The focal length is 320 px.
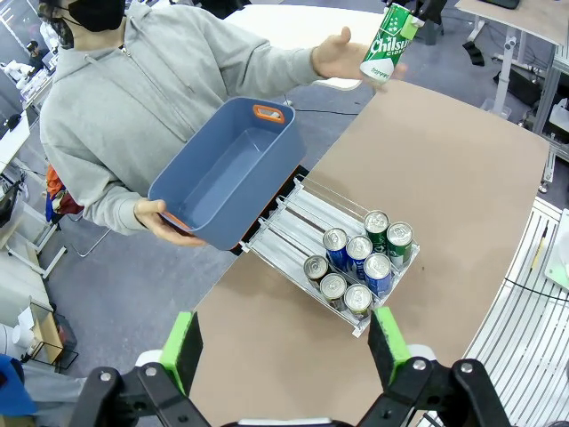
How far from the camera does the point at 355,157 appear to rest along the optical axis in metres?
0.89

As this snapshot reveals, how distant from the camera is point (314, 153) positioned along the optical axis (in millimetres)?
2153

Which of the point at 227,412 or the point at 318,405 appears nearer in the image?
the point at 318,405

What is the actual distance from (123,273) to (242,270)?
5.499 feet

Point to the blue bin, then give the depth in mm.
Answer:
[226, 173], 719 mm

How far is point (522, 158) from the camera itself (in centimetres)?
72.4

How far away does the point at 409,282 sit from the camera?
2.223 ft

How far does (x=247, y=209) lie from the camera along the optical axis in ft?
1.98

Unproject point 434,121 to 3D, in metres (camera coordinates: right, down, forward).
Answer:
(0.454, -0.289, 0.871)

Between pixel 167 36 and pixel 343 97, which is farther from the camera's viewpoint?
pixel 343 97

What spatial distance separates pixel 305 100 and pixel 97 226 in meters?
2.05

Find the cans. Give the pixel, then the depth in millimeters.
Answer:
[360,262], 600 millimeters

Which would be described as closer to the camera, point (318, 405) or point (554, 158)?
point (318, 405)

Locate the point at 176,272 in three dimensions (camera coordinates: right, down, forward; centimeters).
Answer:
(-69.8, 36.1, 196.1)

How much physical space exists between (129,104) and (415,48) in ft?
8.89

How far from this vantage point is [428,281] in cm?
66.4

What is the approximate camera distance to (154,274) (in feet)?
6.58

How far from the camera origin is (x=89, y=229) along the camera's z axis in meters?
2.45

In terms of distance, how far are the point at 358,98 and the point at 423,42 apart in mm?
1022
